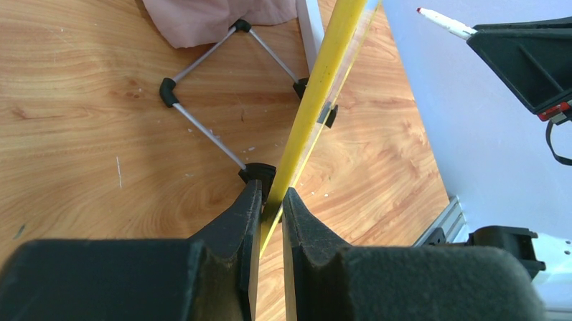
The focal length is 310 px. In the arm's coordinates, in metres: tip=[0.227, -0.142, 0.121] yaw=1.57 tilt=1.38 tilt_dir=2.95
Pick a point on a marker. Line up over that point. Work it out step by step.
Marker: pixel (452, 25)
Spot straight below the gripper: (162, 223)
Offset right in the picture ≈ 0.138 m
Offset up in the picture ≈ 0.158 m
Picture right, in the arm's axes = (cos(yaw), sin(yaw)) = (cos(1.57), sin(1.57)) = (0.001, 1.000)
Picture up, in the arm's axes = (-sin(yaw), cos(yaw)) = (-1.000, 0.001)
Move = offset right × picture right + offset up × picture up = 0.138 × (0.001, 1.000) + 0.158 × (-1.000, 0.001) = (-0.158, 0.138) m
New position = tip + move = (0.227, -0.142) + (-0.158, 0.138) = (0.069, -0.004) m
Length of the move = √((-0.158)² + 0.138²) = 0.210 m
Already lined up (within 0.02 m)? 0.210 ≥ 0.02, so no
